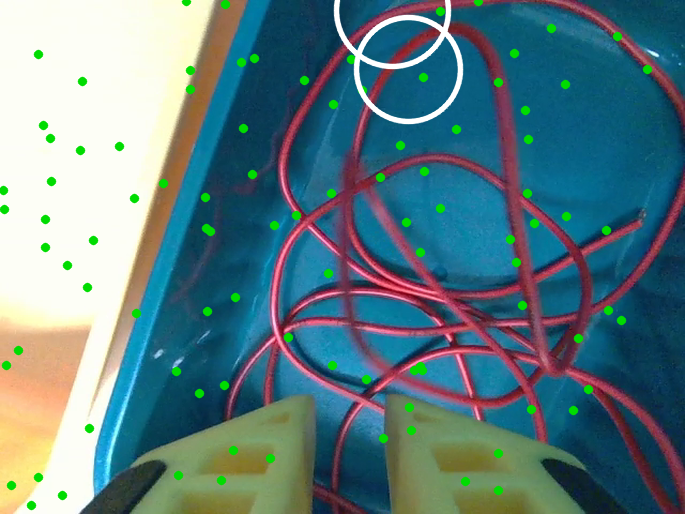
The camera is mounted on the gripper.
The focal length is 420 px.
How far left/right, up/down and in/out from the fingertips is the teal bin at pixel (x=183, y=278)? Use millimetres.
46 mm to the left; 16 mm up; 34 mm forward.
